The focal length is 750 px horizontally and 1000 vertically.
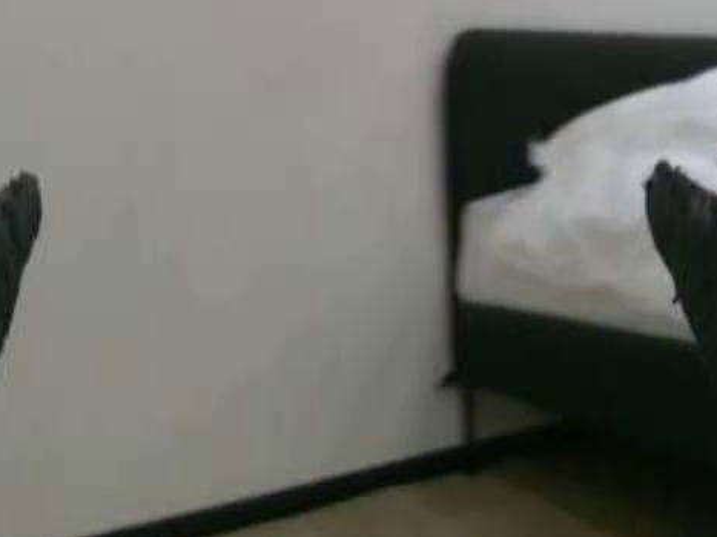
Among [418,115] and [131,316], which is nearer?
[131,316]

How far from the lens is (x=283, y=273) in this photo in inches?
66.91

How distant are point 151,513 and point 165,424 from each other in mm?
143

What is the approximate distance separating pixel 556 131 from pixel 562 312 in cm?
50.6

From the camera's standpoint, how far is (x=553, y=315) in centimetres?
158.0

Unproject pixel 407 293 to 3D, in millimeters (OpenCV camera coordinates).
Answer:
(119, 44, 1859)

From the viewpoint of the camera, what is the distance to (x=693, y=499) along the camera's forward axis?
5.664ft

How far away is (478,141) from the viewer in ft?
6.213

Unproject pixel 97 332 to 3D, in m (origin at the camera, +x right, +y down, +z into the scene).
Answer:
(-0.542, 0.099, 1.507)

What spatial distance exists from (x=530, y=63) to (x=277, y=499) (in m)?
1.031

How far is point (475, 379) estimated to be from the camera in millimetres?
1854

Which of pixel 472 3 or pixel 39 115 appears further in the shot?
pixel 472 3

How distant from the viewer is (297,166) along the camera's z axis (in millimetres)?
1702

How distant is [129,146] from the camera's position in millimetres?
1519

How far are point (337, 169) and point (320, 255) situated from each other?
15.8cm

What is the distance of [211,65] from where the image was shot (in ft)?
5.220

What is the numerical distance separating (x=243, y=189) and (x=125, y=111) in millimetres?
292

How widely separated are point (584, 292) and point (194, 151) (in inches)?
32.60

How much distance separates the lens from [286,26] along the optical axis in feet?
5.461

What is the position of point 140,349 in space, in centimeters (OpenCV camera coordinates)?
(-46.2, 12.8, 155.0)

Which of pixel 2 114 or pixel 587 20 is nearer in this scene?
pixel 2 114
